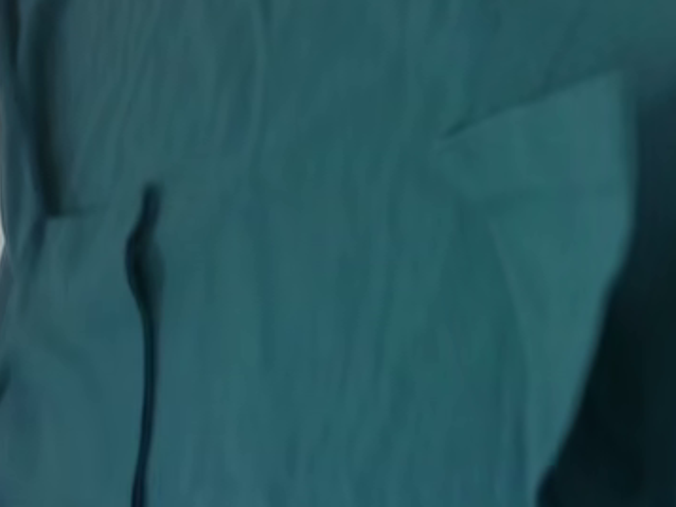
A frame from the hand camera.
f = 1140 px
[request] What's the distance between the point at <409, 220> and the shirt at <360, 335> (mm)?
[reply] 36
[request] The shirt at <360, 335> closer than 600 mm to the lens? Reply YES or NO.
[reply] YES
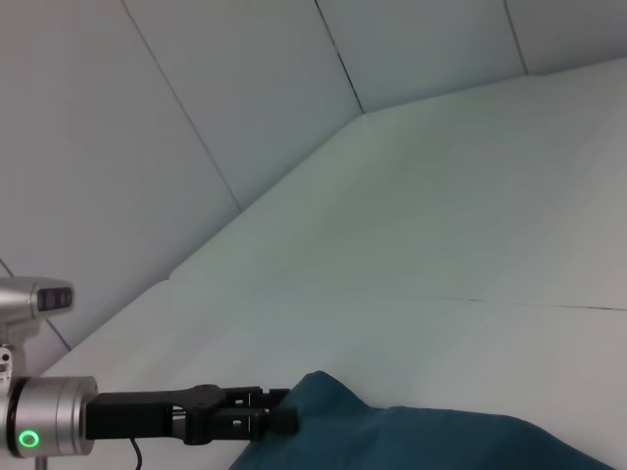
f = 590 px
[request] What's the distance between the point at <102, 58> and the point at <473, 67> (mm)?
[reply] 622
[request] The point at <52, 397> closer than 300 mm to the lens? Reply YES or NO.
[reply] NO
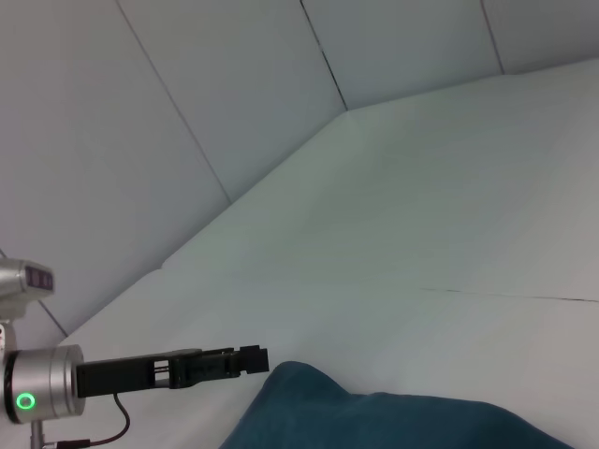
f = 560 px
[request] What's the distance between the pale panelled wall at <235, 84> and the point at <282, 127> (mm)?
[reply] 139
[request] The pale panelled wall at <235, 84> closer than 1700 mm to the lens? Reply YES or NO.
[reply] YES
